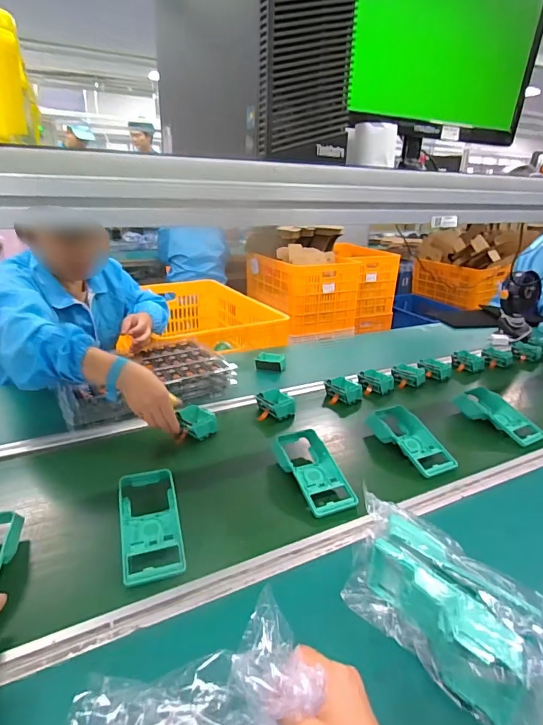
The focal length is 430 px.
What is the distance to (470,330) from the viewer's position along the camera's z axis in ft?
5.749

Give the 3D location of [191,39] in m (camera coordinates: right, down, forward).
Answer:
(-0.118, -0.479, 0.633)

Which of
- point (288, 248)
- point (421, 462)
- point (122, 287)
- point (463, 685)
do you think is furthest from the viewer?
point (288, 248)

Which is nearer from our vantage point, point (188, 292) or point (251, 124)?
point (251, 124)

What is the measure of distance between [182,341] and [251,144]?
0.814 meters

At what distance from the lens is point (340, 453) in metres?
0.826

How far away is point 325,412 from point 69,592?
62.1cm

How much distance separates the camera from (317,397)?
42.54 inches

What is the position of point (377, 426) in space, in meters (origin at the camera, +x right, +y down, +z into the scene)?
(0.213, 0.128, 0.859)

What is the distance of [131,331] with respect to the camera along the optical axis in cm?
108.3

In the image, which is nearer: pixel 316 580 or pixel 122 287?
pixel 316 580

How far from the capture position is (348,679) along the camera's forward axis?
339 mm

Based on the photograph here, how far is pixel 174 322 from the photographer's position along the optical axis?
193.1cm

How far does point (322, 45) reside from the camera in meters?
0.437

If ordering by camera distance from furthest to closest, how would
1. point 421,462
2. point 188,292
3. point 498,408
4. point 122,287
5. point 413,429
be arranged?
point 188,292
point 122,287
point 498,408
point 413,429
point 421,462

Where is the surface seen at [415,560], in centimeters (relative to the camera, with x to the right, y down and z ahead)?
(16.5, 22.7, 48.9)

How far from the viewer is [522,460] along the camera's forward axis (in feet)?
2.877

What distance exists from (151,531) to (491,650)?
0.438 meters

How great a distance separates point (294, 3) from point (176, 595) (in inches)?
26.18

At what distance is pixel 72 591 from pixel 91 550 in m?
0.073

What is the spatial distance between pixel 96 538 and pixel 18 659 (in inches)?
8.28

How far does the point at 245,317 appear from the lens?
1.759 metres

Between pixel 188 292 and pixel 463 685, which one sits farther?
pixel 188 292
